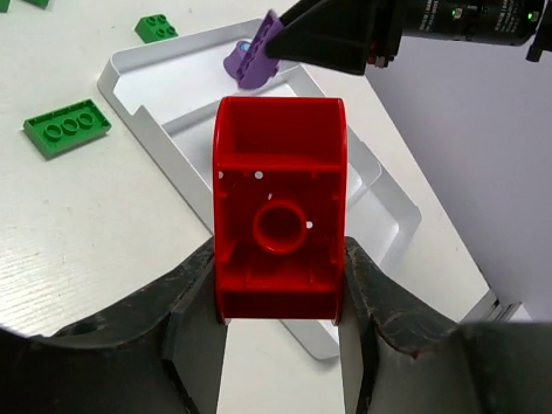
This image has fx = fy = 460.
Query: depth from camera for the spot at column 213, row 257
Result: 12.2 centimeters
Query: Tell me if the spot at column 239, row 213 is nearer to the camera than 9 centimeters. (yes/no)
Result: no
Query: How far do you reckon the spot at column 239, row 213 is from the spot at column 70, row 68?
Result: 38.7 centimeters
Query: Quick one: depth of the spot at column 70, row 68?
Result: 43.6 centimeters
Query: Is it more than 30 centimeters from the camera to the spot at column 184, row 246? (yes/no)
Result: yes
